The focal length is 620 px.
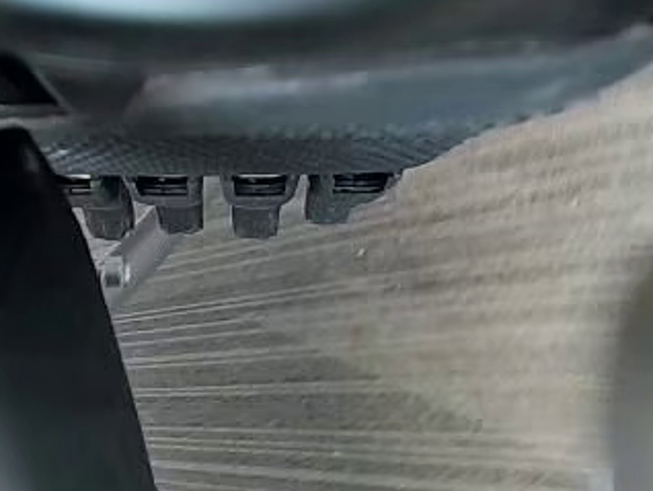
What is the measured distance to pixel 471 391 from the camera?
2.109 feet

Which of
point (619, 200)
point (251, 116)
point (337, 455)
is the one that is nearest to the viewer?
point (251, 116)

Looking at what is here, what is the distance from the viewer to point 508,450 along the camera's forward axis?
62.7cm

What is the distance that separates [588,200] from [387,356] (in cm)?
23.8

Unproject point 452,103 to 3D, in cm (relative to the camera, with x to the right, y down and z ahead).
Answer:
(1.3, -1.4, 7.1)

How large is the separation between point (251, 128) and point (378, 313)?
0.62 metres

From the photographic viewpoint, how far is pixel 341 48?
60mm

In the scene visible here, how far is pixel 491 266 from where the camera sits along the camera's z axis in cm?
63.0

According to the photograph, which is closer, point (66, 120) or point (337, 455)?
point (66, 120)

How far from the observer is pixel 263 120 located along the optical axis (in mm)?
72

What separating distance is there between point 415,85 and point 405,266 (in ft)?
2.00

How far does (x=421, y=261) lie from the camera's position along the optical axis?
0.66m

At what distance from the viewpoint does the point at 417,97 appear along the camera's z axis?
6.9cm

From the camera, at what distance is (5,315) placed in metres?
0.05

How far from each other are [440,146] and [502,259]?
556 mm

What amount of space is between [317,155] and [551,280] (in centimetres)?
55.6

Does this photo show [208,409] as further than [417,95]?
Yes

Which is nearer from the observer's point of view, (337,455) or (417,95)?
(417,95)

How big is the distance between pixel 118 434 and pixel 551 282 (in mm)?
585

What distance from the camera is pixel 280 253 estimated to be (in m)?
0.75

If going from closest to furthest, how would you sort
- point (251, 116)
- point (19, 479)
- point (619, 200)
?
point (19, 479)
point (251, 116)
point (619, 200)

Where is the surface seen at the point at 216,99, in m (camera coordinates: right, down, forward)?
(-0.012, -0.015, 0.066)

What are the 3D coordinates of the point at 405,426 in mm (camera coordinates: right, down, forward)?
(86, 197, 679)
